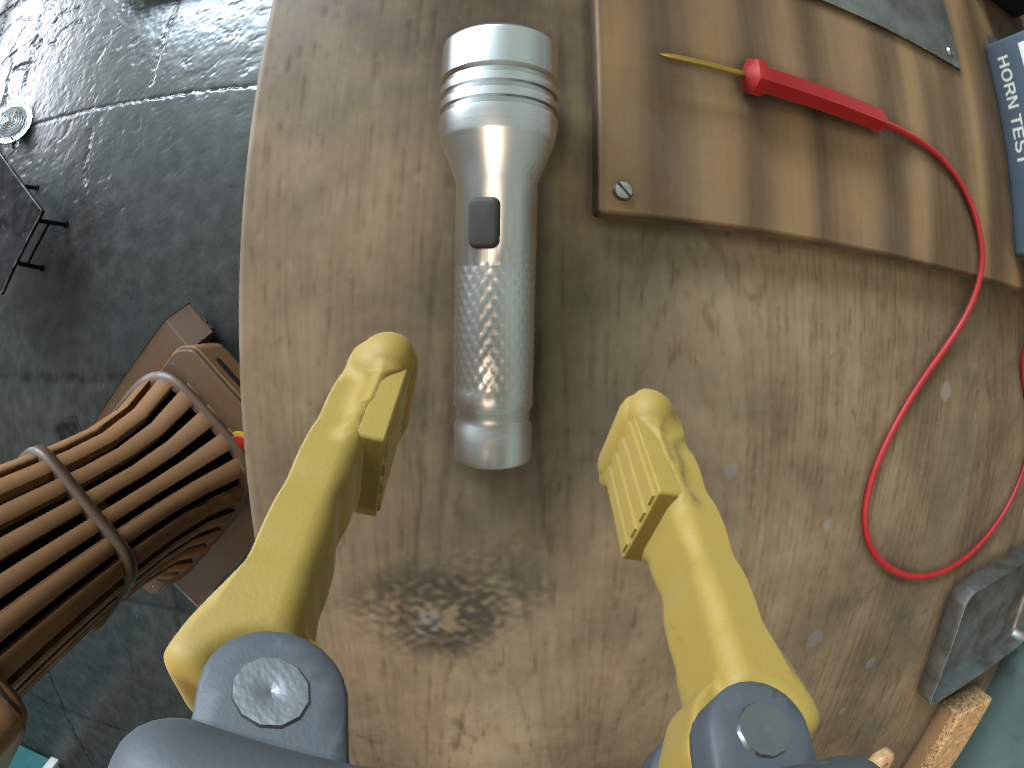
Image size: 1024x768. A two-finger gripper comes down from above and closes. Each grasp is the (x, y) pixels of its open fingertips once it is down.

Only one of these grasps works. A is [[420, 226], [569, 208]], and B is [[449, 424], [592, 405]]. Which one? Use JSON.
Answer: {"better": "A", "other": "off_balance"}

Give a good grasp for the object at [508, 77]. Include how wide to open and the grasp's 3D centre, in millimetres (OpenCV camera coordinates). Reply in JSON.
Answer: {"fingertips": [[428, 254], [558, 256]], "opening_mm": 51, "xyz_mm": [-7, -50, 194]}

